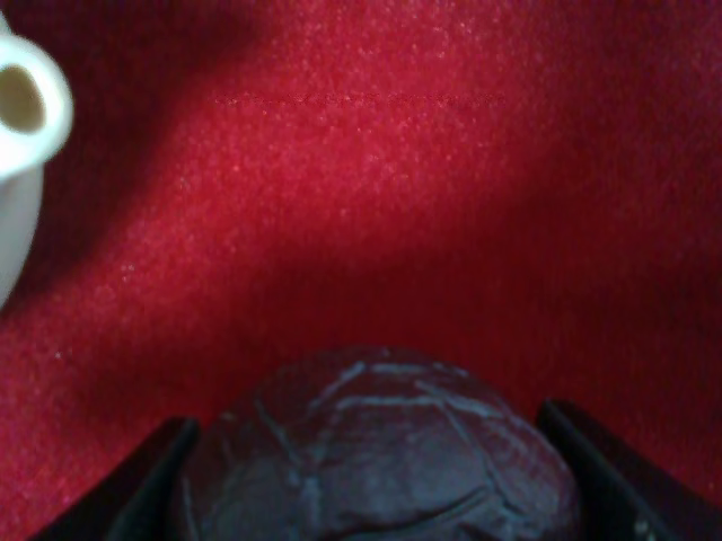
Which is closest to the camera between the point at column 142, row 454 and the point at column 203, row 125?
the point at column 142, row 454

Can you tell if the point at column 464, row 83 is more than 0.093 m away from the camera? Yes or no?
yes

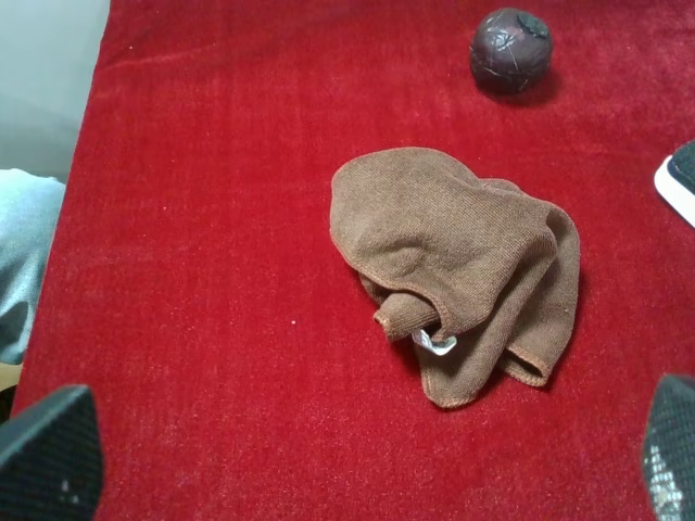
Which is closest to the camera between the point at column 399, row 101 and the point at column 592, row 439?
the point at column 592, row 439

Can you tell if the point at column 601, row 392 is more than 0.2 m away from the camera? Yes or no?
yes

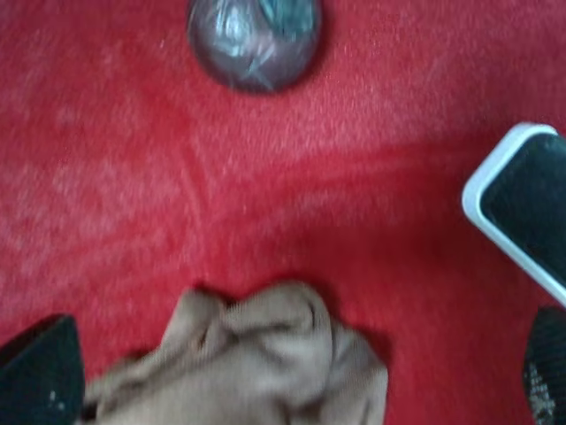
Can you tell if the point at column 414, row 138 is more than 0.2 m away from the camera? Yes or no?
yes

